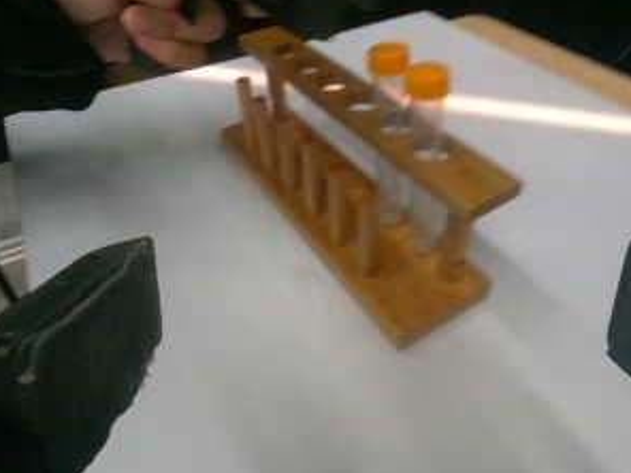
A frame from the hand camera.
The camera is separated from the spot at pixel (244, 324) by 27 centimetres.
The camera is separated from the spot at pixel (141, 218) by 34 centimetres.
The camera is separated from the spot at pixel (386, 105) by 24 centimetres.
